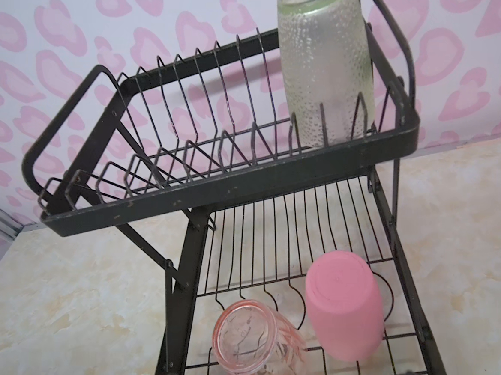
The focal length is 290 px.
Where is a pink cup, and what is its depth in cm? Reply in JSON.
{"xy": [344, 302], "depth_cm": 23.9}
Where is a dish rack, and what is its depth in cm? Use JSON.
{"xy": [258, 185], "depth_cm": 18.4}
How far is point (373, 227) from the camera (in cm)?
41.1
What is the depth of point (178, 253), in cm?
50.2
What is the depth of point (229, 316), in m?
0.278
